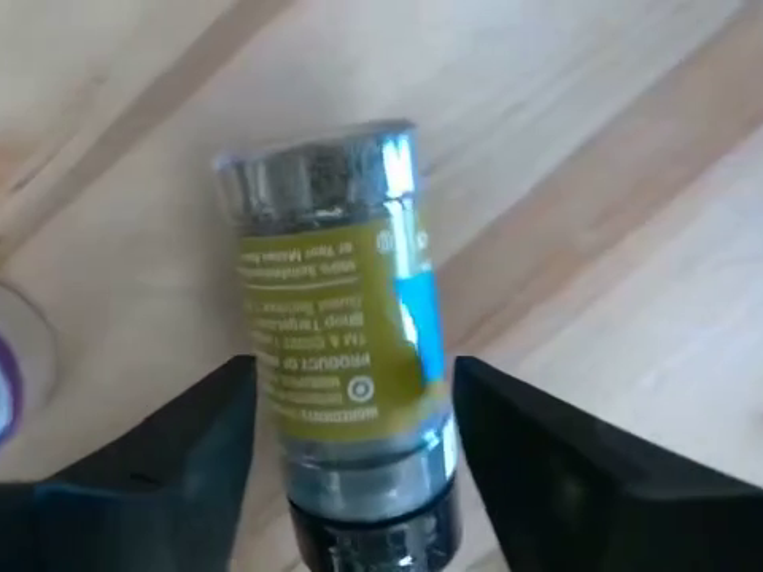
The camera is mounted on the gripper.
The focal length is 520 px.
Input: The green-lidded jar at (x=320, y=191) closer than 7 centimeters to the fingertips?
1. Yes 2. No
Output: 1.
